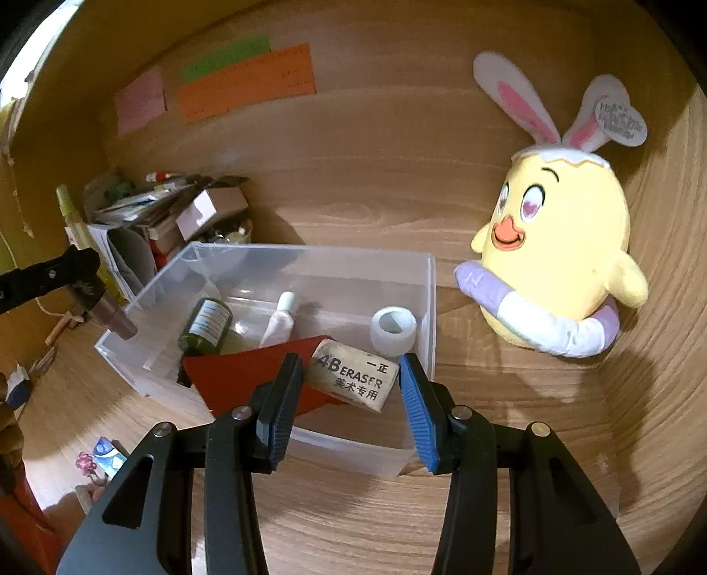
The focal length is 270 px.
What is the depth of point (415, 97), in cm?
22.0
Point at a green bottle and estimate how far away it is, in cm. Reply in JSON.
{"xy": [202, 336], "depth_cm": 20.8}
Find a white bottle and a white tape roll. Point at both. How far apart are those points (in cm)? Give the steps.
White bottle: pixel (281, 322), depth ≈ 24.5 cm
White tape roll: pixel (393, 326), depth ≈ 23.3 cm
Difference in the image plane ≈ 10.1 cm
Depth difference = 24.5 − 23.3 = 1.2 cm
Total distance = √(difference in the image plane² + depth difference²) = √(10.1² + 1.2²) = 10.2 cm
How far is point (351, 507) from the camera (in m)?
0.138
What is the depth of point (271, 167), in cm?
30.7
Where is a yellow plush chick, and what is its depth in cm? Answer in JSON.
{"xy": [556, 236], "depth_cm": 14.2}
